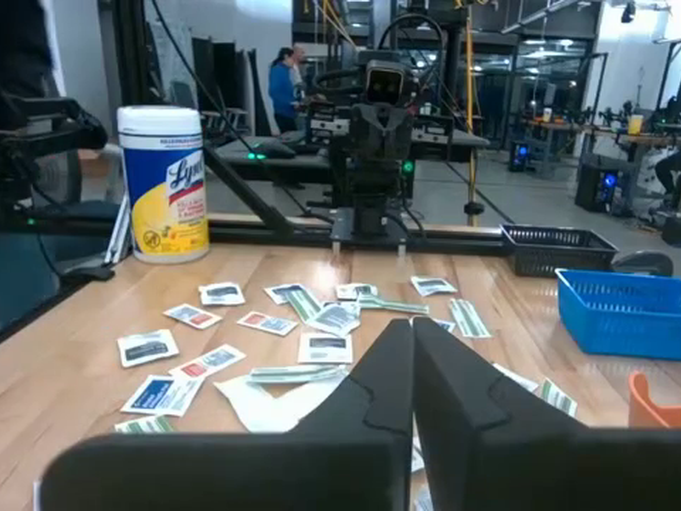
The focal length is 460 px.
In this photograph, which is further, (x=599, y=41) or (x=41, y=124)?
(x=599, y=41)

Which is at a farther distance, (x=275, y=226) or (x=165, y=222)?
(x=275, y=226)

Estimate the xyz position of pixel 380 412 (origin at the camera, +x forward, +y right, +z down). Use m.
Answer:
(0.062, 0.006, 0.021)

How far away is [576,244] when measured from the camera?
736 mm

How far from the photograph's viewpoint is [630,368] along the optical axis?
0.439 meters

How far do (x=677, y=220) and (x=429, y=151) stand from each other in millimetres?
4067

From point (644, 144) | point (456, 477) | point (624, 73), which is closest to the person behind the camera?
point (456, 477)

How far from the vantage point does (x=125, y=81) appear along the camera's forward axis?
688mm

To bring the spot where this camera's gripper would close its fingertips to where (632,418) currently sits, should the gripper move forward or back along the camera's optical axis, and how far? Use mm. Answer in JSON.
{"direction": "forward", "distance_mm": 164}

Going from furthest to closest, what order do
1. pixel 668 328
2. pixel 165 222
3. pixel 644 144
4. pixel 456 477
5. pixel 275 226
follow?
pixel 644 144 > pixel 275 226 > pixel 165 222 > pixel 668 328 > pixel 456 477

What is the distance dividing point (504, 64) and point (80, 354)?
5747 millimetres

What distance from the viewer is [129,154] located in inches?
24.62

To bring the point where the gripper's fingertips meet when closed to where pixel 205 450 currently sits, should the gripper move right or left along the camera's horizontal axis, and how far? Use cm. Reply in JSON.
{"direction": "left", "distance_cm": 2.8}

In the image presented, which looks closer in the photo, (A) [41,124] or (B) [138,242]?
(B) [138,242]

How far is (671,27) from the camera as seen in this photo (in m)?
4.544

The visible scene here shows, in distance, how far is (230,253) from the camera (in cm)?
72.3

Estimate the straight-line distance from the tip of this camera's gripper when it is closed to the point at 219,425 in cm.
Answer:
29.3

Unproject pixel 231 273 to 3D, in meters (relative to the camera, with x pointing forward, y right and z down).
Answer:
(0.648, -0.149, 0.025)

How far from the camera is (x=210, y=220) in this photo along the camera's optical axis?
2.685 feet

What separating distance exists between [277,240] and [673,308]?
564mm

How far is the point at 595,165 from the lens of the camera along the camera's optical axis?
4.498 meters

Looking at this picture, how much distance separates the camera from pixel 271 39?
17.133 feet

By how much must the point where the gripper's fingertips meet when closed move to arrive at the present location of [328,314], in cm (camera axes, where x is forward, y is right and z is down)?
(42.5, -3.0, 4.9)

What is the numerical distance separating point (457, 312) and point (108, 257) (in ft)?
1.602

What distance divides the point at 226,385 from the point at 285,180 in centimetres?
89.6

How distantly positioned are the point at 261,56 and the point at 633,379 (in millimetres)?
5656

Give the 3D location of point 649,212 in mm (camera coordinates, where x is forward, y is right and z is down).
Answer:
(4084, 2883, -404)
